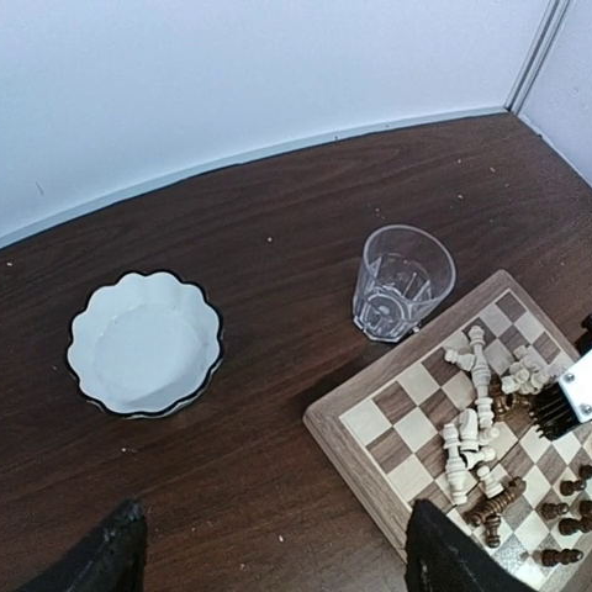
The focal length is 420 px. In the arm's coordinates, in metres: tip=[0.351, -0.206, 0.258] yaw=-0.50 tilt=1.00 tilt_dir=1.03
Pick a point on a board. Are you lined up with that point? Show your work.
Board: pixel (376, 424)
Where the gripper would land if lowered straight down: (258, 540)
Gap right in the image ~ 0.096 m
Gap up in the image ~ 0.093 m
Image right, in the arm's axes = (cos(yaw), sin(yaw)) = (cos(-0.50), sin(-0.50)) = (0.878, -0.479)
Image up, in the arm's axes = (-sin(yaw), cos(yaw)) = (0.479, 0.878)
Move = gap right * image right + gap up * image up = 0.096 * (0.878, -0.479) + 0.093 * (0.479, 0.878) = (0.129, 0.036) m
Goal = tip + move = (0.351, -0.206) + (0.129, 0.036) = (0.480, -0.170) m
Distance to move = sqrt(0.129**2 + 0.036**2) = 0.134 m
Lined up (within 0.02 m)? 0.134 >= 0.02, so no
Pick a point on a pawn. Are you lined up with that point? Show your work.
Pawn: pixel (567, 487)
Where the gripper would land if lowered straight down: (258, 540)
Gap right in the image ~ 0.284 m
Gap up in the image ~ 0.017 m
Image right, in the arm's axes = (cos(yaw), sin(yaw)) = (cos(-0.50), sin(-0.50)) = (0.878, -0.479)
Image up, in the arm's axes = (-sin(yaw), cos(yaw)) = (0.479, 0.878)
Move = gap right * image right + gap up * image up = 0.284 * (0.878, -0.479) + 0.017 * (0.479, 0.878) = (0.257, -0.121) m
Goal = tip + move = (0.351, -0.206) + (0.257, -0.121) = (0.608, -0.327) m
Distance to move = sqrt(0.257**2 + (-0.121)**2) = 0.284 m
Lined up (within 0.02 m)? 0.284 >= 0.02, so no
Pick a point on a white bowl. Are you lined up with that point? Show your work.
White bowl: pixel (146, 348)
Where the gripper would land if lowered straight down: (258, 540)
Gap right in the image ~ -0.108 m
Gap up in the image ~ 0.164 m
Image right, in the arm's axes = (cos(yaw), sin(yaw)) = (cos(-0.50), sin(-0.50)) = (0.878, -0.479)
Image up, in the arm's axes = (-sin(yaw), cos(yaw)) = (0.479, 0.878)
Move = gap right * image right + gap up * image up = -0.108 * (0.878, -0.479) + 0.164 * (0.479, 0.878) = (-0.016, 0.196) m
Goal = tip + move = (0.351, -0.206) + (-0.016, 0.196) = (0.335, -0.010) m
Distance to move = sqrt((-0.016)**2 + 0.196**2) = 0.197 m
Lined up (within 0.02 m)? 0.197 >= 0.02, so no
